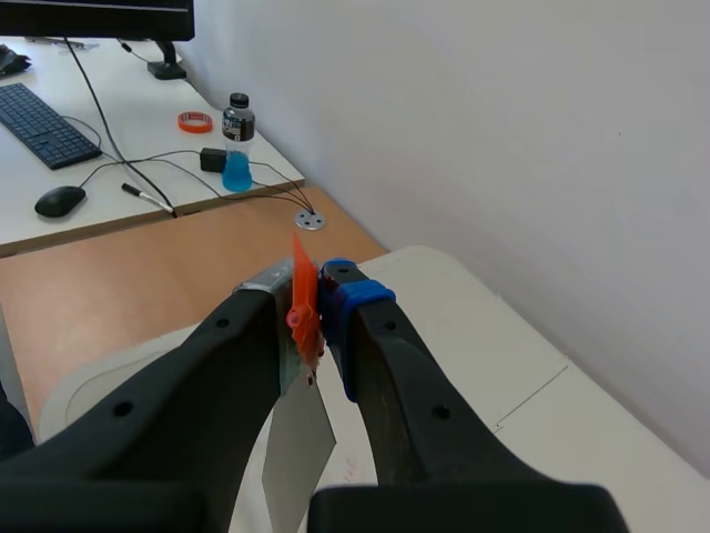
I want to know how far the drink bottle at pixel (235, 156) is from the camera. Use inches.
About 39.2 in
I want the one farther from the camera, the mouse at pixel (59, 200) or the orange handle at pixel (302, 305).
The mouse
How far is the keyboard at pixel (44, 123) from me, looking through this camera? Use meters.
About 1.036 m
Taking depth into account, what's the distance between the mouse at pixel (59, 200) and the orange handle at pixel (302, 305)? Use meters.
About 0.947 m
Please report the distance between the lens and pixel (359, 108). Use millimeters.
About 911 mm
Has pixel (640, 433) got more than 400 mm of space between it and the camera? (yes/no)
Yes
